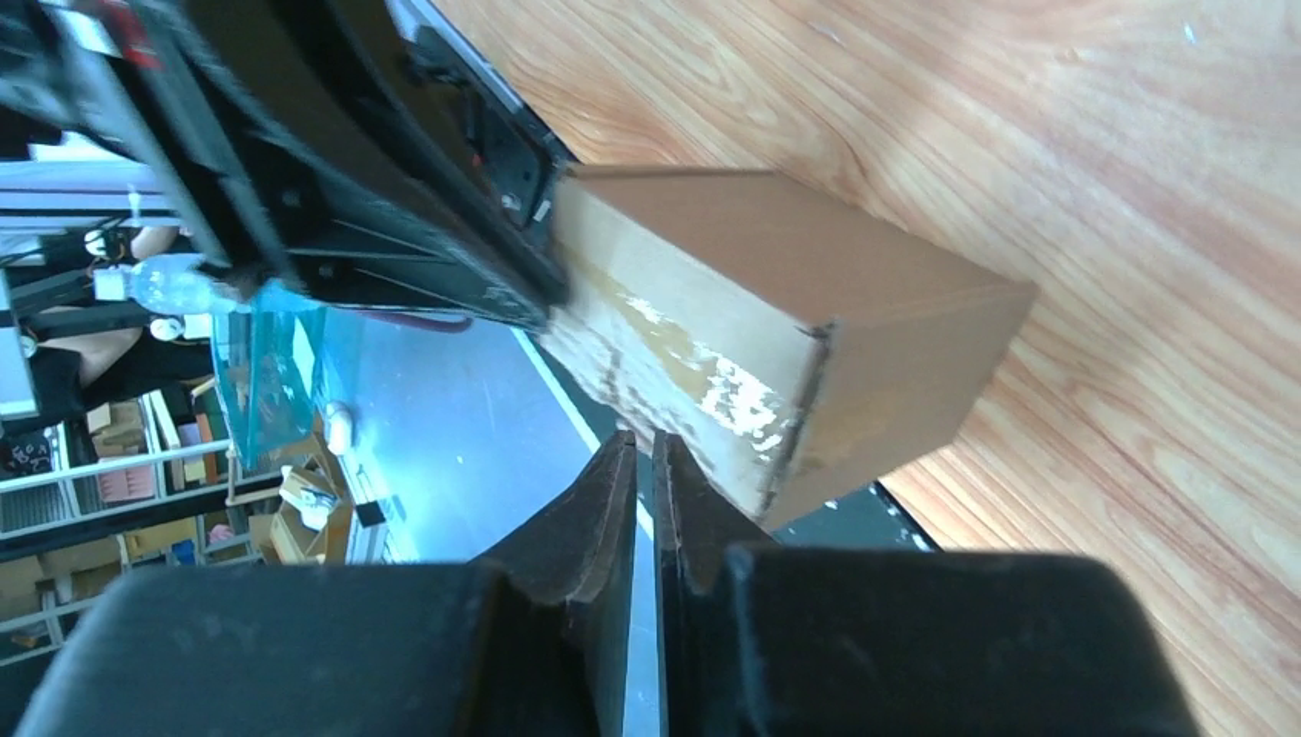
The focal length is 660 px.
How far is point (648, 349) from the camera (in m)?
0.183
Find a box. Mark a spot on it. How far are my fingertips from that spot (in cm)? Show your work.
Where the fingertips would meet: at (617, 445), depth ~ 14.9 cm
Box: at (767, 292), depth ~ 15.3 cm
Forward = object depth - fingertip depth = 15.3 - 14.9 = 0.4 cm
Right of the fingertips ~ 3.5 cm
Down from the fingertips ~ -3.5 cm
Distance = sqrt(forward**2 + right**2 + down**2) = sqrt(0.4**2 + 3.5**2 + (-3.5)**2) = 5.0 cm
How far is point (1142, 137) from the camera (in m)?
0.174
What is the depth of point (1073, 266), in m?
0.190
